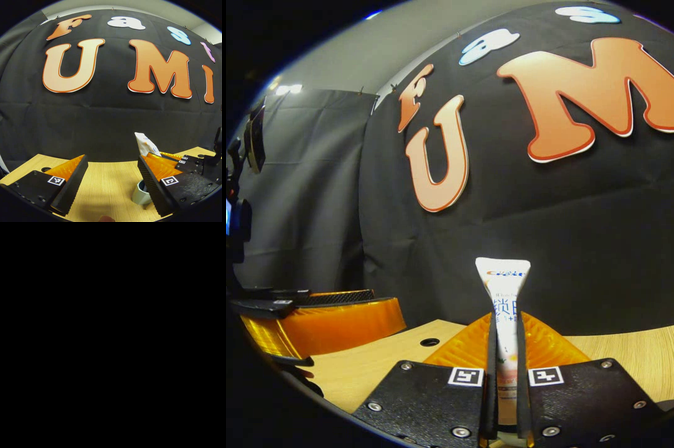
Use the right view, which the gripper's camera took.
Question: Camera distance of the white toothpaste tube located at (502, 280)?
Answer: About 6.1 inches from the camera.

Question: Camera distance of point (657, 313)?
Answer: About 5.9 inches from the camera.

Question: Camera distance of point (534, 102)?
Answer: About 10.9 inches from the camera.

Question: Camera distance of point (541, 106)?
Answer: About 10.6 inches from the camera.

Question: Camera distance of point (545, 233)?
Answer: About 12.1 inches from the camera.

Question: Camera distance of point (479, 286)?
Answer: About 17.6 inches from the camera.

